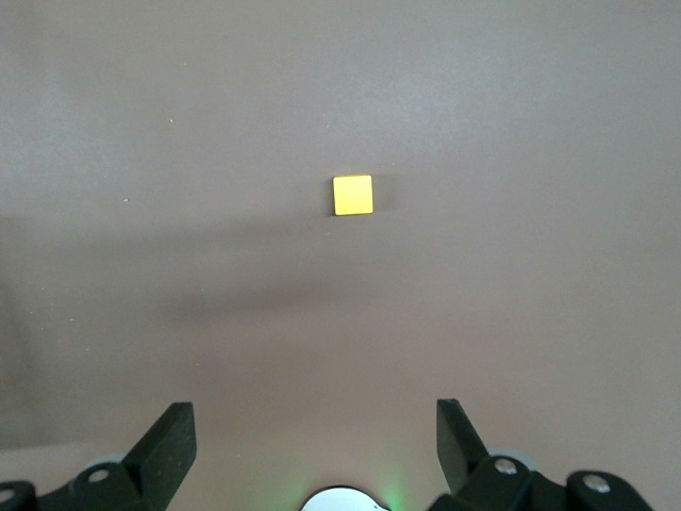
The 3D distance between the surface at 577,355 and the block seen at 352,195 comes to 0.43 m.
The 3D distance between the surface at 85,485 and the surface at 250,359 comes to 0.57 m.
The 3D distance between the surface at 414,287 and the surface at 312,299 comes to 0.16 m.
